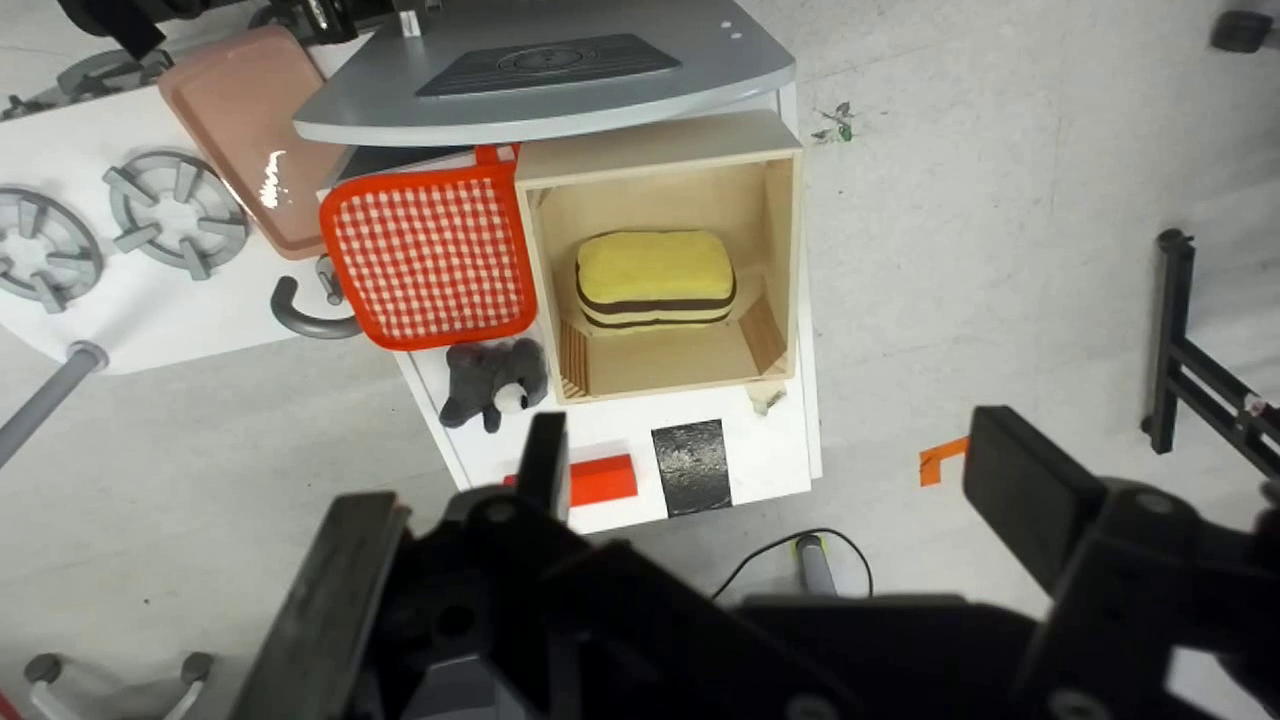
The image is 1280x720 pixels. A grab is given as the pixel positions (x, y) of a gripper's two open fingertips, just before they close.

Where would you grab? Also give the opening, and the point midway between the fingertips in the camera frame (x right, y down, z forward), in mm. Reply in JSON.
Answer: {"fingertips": [[670, 215], [672, 331]], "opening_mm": 73, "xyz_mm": [18, -46, 405]}

